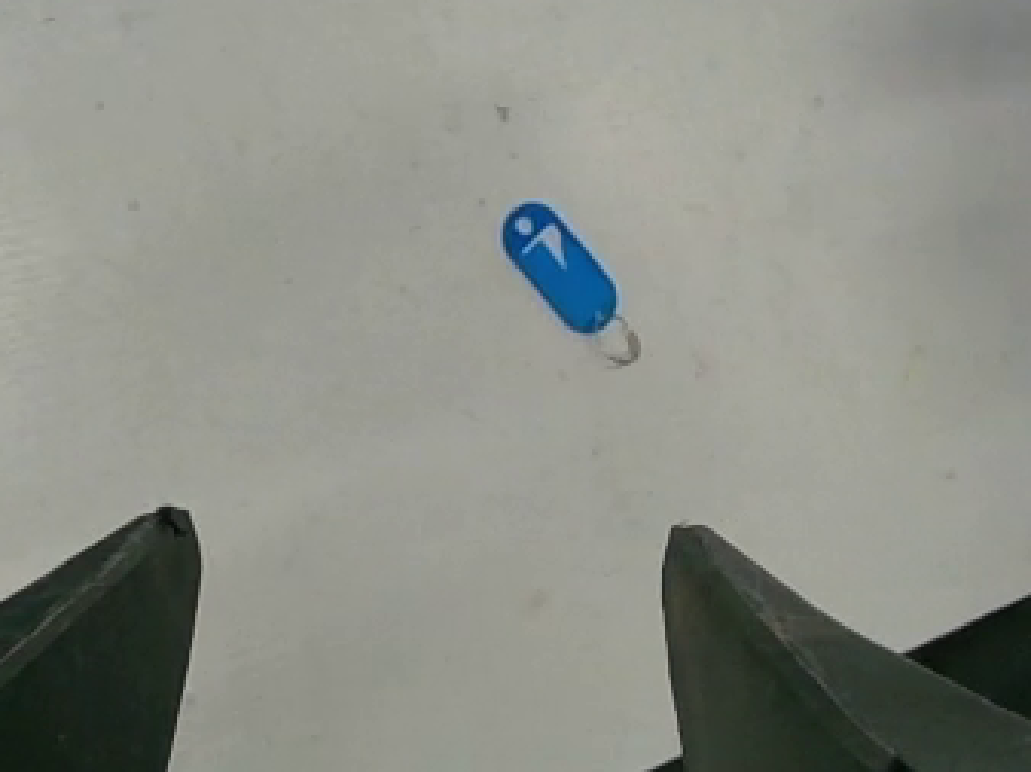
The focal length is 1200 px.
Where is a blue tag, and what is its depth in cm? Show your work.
Position in the image: (541, 242)
Endpoints: (511, 211), (607, 322)
Span in the image = sqrt((607 - 511)^2 + (322 - 211)^2) = 147 px
True span: about 4.8 cm
Depth = focal length * true span / span in the image = 1200 * 4.8 / 147 = 39.2 cm
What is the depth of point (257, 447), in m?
0.346
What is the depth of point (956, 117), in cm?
47.0
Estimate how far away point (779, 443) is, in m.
0.424
